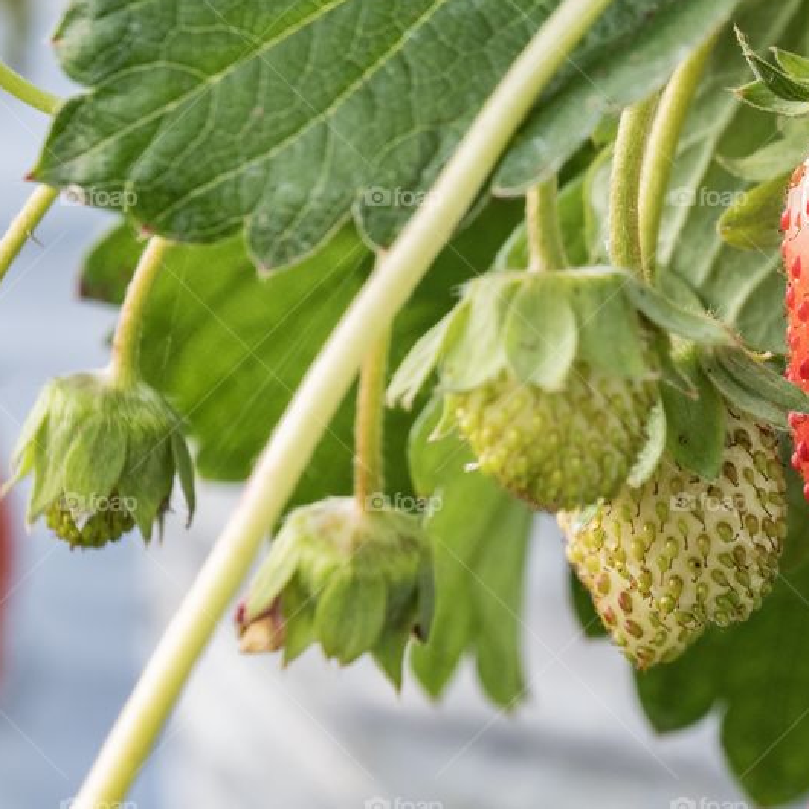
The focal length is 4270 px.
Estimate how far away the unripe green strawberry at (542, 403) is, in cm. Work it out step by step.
Endpoints: (388, 390), (659, 388)
True size ≈ 2.3 cm
Size in pixels = √((659 − 388)² + (390 − 388)²) = 271 px
Distance = focal length × true size / size in pixels = 4270 × 2.3 / 271 = 36.2 cm
